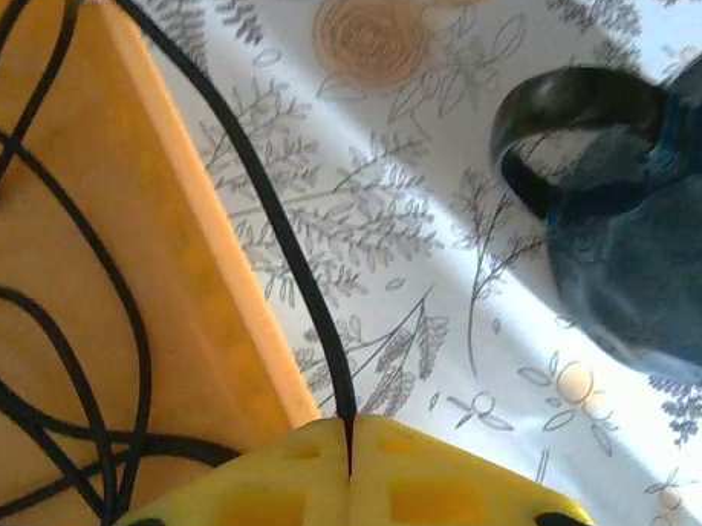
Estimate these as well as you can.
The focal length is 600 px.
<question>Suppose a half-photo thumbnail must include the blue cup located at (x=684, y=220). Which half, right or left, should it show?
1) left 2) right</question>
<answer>2) right</answer>
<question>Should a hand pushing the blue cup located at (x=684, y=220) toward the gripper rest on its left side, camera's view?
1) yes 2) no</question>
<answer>2) no</answer>
